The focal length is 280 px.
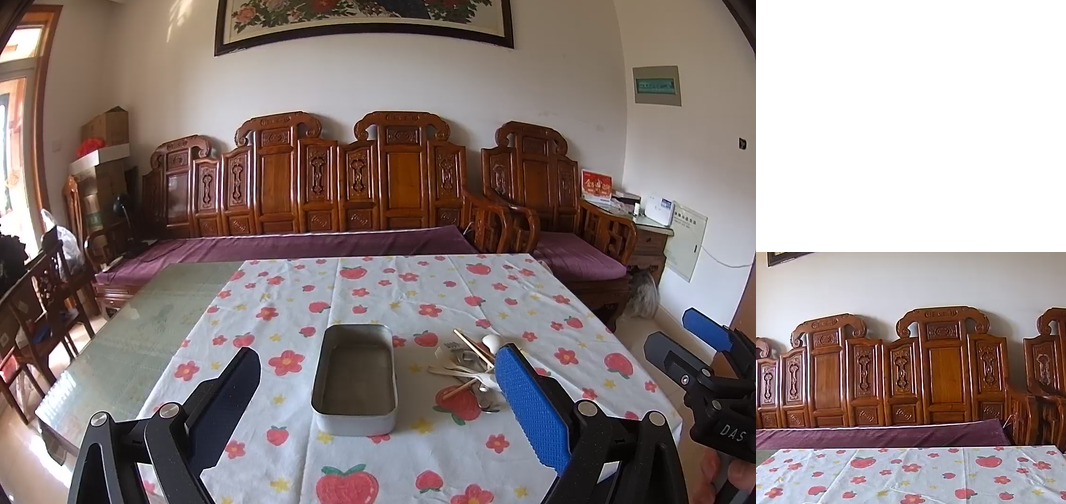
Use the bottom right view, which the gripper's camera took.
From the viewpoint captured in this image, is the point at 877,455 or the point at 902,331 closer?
the point at 877,455

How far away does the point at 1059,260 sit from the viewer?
147.4cm

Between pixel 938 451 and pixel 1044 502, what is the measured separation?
0.407m

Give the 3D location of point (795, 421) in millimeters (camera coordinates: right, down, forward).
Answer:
(-744, 262, 1708)

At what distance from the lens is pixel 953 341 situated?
1585 millimetres

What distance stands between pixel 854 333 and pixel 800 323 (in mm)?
413

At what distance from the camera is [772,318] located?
1807 mm

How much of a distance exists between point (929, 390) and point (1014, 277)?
2.796 feet

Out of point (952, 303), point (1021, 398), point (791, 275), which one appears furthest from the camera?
point (791, 275)

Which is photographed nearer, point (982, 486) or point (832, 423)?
point (982, 486)

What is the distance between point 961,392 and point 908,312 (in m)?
0.562

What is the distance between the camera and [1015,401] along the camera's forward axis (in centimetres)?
122.8

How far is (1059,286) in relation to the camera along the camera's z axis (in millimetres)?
1495

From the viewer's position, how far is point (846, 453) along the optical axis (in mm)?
930

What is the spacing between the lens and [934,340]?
5.262ft

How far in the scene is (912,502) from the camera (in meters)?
0.602

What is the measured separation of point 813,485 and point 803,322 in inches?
52.73

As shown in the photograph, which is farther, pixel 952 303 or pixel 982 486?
pixel 952 303

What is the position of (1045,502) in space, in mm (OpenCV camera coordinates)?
(313, 266, 548)

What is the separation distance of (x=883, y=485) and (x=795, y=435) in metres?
1.032

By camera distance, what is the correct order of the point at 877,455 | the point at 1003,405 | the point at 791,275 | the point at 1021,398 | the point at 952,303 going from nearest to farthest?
the point at 877,455
the point at 1021,398
the point at 1003,405
the point at 952,303
the point at 791,275

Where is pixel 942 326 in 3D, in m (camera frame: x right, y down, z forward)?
(0.180, -0.297, 1.597)

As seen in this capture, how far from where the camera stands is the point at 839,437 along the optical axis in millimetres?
1431
